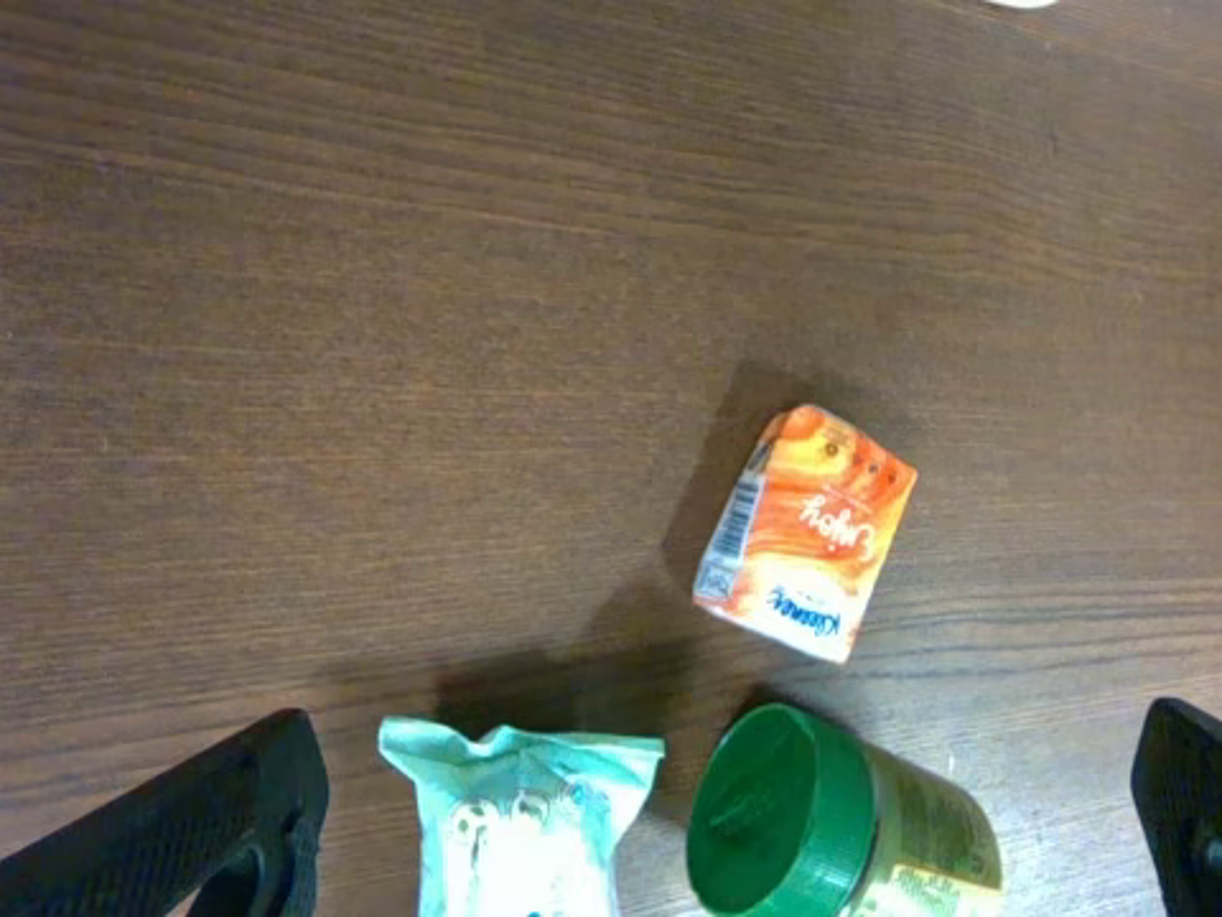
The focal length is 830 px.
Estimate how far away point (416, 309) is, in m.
0.248
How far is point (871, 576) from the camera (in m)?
0.288
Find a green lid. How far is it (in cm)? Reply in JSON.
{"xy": [780, 829], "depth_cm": 24.0}
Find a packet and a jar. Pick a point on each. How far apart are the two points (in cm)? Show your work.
Packet: at (798, 546), depth ≈ 27.4 cm
Jar: at (831, 831), depth ≈ 23.2 cm
Difference across the image ≈ 7.7 cm
Depth difference = 27.4 - 23.2 = 4.2 cm
Straight-line distance = sqrt(difference across the image^2 + depth difference^2) = sqrt(7.7^2 + 4.2^2) = 8.8 cm
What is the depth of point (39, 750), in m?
0.209
